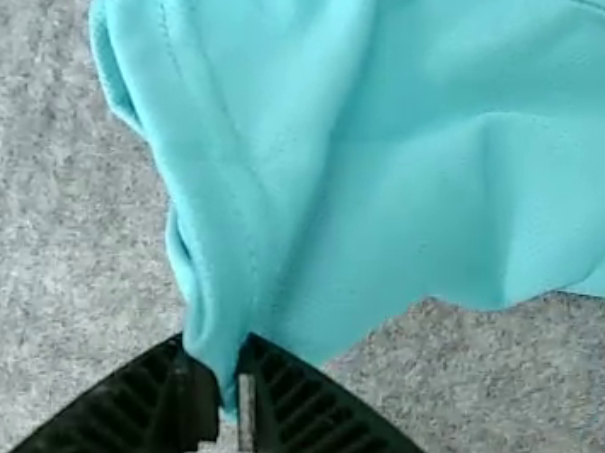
Which is farther from the spot the photo was taken from, the surface at 541,436 or the teal fabric shirt at 460,131? Answer in JSON.

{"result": "surface at 541,436"}

If I'm looking through this camera, how far away is the surface at 512,258 (cm)? Answer in JSON.

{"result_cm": 18.2}

Which one is closer to the lens, the surface at 162,286 or the surface at 399,218, in this image? Answer in JSON.

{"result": "surface at 399,218"}

I'm wondering how far the surface at 530,399 is from the teal fabric shirt at 460,131. (in cm) Answer in JSON.

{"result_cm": 10.7}

